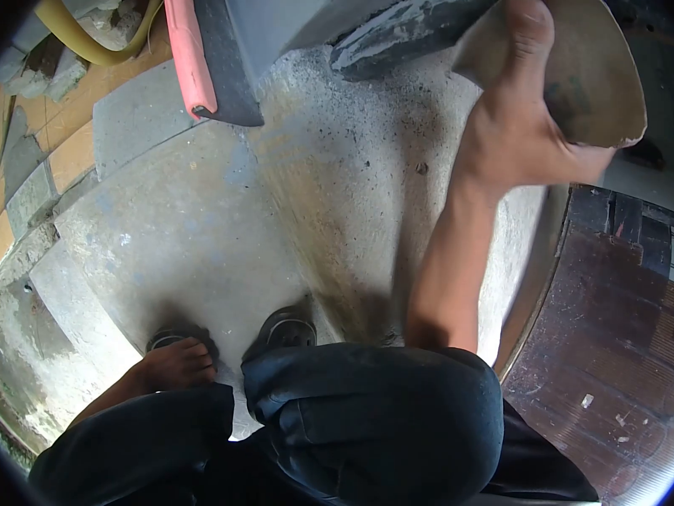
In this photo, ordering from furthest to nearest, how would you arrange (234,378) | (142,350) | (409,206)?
(234,378), (142,350), (409,206)

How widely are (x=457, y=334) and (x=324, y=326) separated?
1.080 feet

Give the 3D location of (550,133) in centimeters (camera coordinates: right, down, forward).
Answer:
(10.2, -5.8, 8.3)

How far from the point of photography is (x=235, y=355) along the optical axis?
17.17 inches

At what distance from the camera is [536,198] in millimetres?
578

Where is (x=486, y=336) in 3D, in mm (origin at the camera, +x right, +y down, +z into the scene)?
(316, 178, 466)

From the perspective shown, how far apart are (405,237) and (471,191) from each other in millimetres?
136

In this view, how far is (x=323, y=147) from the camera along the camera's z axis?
0.206 metres

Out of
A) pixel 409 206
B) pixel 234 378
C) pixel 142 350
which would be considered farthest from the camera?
pixel 234 378

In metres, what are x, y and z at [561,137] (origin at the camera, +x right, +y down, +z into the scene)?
(0.107, -0.056, 0.079)

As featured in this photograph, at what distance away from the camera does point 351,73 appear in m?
0.171

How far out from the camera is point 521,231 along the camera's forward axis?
1.825ft

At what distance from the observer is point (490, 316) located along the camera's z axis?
0.448m

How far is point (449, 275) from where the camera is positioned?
192 mm

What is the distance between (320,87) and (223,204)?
0.771ft

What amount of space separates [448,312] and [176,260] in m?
0.371

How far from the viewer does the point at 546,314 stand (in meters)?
0.463

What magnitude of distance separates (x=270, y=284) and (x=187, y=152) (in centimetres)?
25.2

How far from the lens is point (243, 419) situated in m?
0.482

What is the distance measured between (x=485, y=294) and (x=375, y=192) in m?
0.311

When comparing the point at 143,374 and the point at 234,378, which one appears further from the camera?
the point at 234,378

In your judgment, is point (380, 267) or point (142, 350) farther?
point (142, 350)

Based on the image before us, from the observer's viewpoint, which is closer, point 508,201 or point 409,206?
point 409,206
